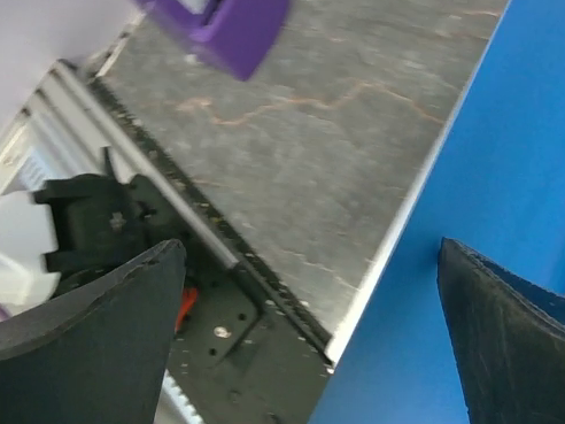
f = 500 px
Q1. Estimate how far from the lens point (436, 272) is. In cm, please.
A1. 16.4

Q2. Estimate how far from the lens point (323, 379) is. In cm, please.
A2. 38.5

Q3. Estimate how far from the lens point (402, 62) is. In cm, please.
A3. 40.4

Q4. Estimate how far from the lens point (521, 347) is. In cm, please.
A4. 8.8

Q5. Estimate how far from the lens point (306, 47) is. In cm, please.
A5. 45.0

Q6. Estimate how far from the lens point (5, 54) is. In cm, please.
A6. 56.5

